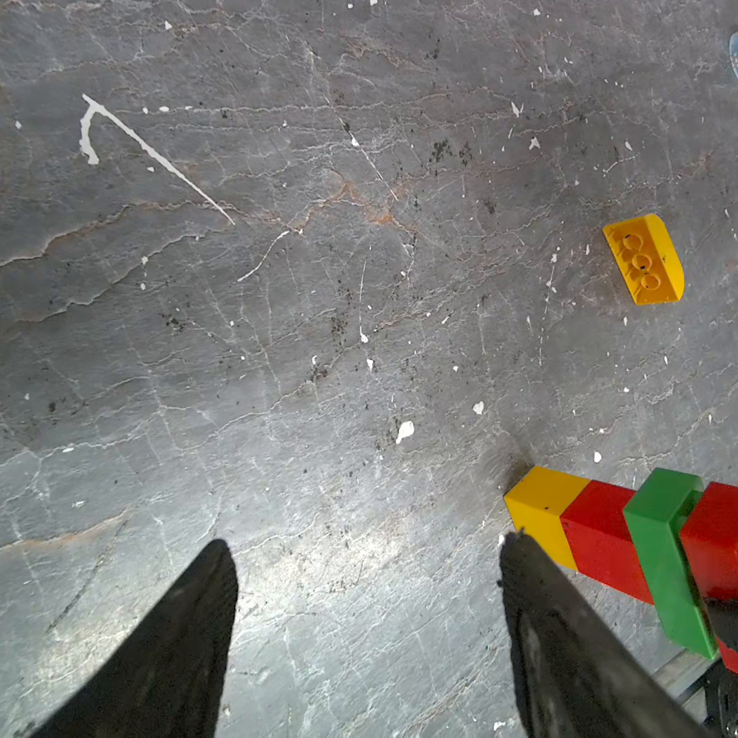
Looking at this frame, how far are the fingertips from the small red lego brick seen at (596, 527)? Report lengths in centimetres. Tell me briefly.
It's 16.8 cm.

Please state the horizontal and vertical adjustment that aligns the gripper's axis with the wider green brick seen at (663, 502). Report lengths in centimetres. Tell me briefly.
It's 12.3 cm right and 6.4 cm down.

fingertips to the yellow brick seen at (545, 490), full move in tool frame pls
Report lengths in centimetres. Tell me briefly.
Move 9.8 cm right, 10.8 cm down and 12.2 cm forward.

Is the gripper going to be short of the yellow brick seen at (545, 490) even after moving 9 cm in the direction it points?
yes

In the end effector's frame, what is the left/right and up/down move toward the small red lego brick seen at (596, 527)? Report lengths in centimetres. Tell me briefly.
You'd move 10.7 cm right and 9.5 cm down.

